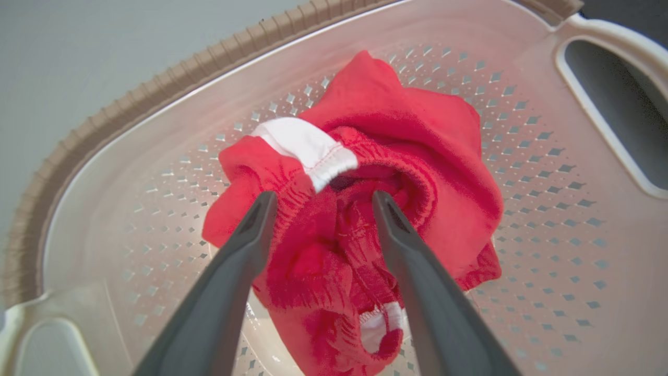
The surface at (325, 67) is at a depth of 140 millimeters.
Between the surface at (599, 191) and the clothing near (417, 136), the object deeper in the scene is the surface at (599, 191).
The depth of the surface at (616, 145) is 132 millimeters.
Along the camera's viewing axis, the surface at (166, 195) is 148 millimeters out.
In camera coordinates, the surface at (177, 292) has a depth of 161 millimeters.
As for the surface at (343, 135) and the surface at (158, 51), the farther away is the surface at (158, 51).
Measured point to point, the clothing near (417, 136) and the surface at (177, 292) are 174 millimeters apart.
